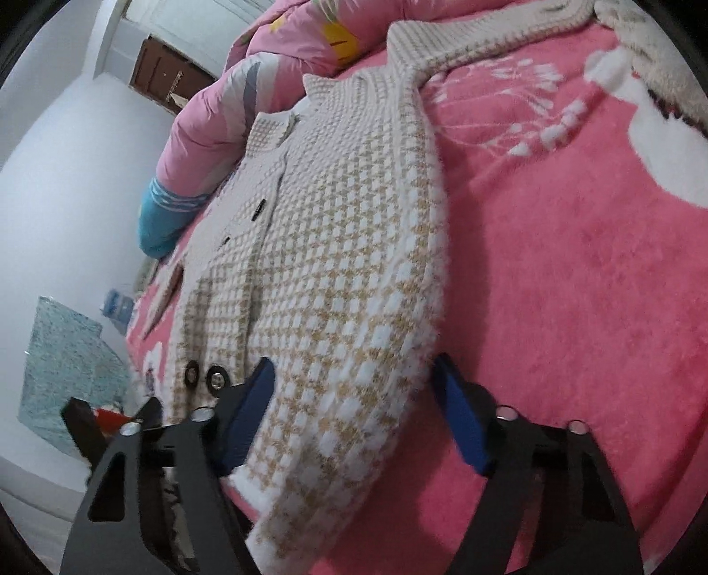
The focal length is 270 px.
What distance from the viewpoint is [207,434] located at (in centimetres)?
6.6

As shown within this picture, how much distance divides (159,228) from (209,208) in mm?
301

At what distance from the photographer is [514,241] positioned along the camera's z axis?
0.112m

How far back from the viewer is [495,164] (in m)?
0.135

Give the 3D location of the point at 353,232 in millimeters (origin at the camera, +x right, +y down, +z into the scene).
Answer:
(2, -37, 167)

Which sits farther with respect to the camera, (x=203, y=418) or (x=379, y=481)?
(x=379, y=481)

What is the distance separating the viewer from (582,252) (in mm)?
86

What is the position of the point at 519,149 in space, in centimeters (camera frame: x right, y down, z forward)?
(10.2, -8.7, 12.5)

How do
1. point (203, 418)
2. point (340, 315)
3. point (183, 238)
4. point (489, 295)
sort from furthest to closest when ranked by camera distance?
point (183, 238), point (340, 315), point (489, 295), point (203, 418)

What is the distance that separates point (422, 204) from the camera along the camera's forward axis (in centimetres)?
12.2

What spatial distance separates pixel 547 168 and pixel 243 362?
239 mm

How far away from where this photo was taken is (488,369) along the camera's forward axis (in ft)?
0.320

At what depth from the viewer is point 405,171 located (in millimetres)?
142

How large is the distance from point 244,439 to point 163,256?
47.50 inches

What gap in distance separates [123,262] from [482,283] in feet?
8.924

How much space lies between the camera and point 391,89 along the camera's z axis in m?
0.203

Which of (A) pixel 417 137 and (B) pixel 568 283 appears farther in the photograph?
(A) pixel 417 137
